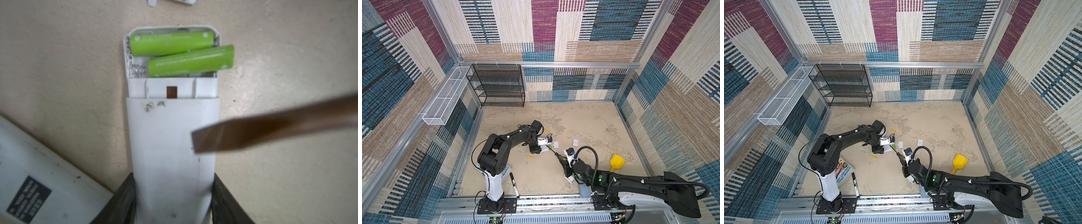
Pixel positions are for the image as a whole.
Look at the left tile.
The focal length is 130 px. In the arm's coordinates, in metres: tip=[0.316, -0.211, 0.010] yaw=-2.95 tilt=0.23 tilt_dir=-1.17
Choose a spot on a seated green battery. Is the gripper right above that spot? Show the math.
Seated green battery: at (171, 43)
Spot straight below the gripper: (171, 180)
Offset right in the image ≈ 0.000 m
Offset up in the image ≈ 0.086 m
Image right, in the arm's axes = (cos(yaw), sin(yaw)) = (cos(-2.95), sin(-2.95)) = (-0.982, -0.190)
Image up, in the arm's axes = (-sin(yaw), cos(yaw)) = (0.190, -0.982)
Move = offset right * image right + offset up * image up = 0.000 * (-0.982, -0.190) + 0.086 * (0.190, -0.982) = (0.016, -0.084) m
Target = tip + move = (0.316, -0.211) + (0.016, -0.084) = (0.332, -0.295) m
Length of the move = sqrt(0.016^2 + (-0.084)^2) = 0.086 m
Lined up (within 0.02 m)? 0.086 >= 0.02, so no
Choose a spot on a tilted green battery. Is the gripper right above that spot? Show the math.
Tilted green battery: at (190, 62)
Spot straight below the gripper: (171, 180)
Offset right in the image ≈ 0.011 m
Offset up in the image ≈ 0.077 m
Image right, in the arm's axes = (cos(yaw), sin(yaw)) = (cos(-2.95), sin(-2.95)) = (-0.982, -0.190)
Image up, in the arm's axes = (-sin(yaw), cos(yaw)) = (0.190, -0.982)
Move = offset right * image right + offset up * image up = 0.011 * (-0.982, -0.190) + 0.077 * (0.190, -0.982) = (0.004, -0.078) m
Target = tip + move = (0.316, -0.211) + (0.004, -0.078) = (0.320, -0.289) m
Length of the move = sqrt(0.004^2 + (-0.078)^2) = 0.078 m
Lined up (within 0.02 m)? 0.078 >= 0.02, so no
